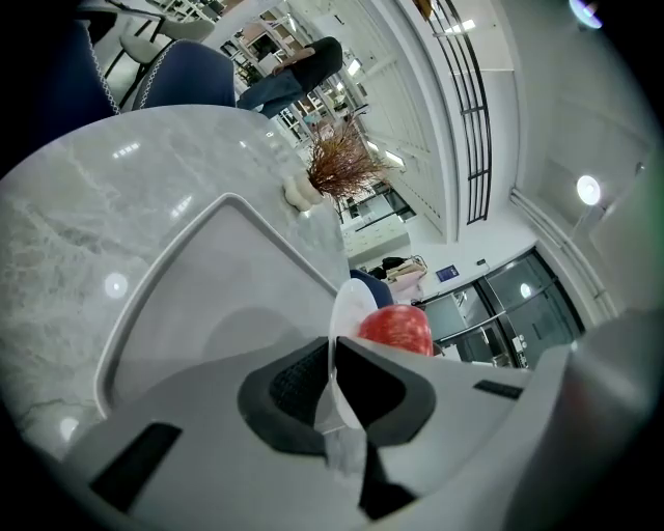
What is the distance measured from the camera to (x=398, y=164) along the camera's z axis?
3583 mm

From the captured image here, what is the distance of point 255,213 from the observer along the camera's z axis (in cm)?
21.2

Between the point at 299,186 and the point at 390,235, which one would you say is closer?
the point at 299,186

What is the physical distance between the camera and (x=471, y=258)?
8.838 feet

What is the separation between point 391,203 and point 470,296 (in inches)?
142.59

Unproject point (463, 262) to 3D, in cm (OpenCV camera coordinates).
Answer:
(280.9, 0.1, 276.3)

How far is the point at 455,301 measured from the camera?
2756 mm

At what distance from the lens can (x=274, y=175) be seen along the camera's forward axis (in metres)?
0.378

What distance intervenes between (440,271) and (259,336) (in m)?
3.694

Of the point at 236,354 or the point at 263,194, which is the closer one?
the point at 236,354

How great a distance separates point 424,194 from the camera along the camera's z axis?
3.392 metres

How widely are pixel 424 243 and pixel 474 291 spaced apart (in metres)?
1.604

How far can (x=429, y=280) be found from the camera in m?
2.985

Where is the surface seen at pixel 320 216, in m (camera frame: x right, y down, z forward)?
(-0.041, -0.174, 0.570)

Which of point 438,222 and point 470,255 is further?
point 438,222

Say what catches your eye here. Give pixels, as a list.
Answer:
- apple (397, 325)

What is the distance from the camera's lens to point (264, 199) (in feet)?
0.966

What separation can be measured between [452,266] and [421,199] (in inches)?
77.54
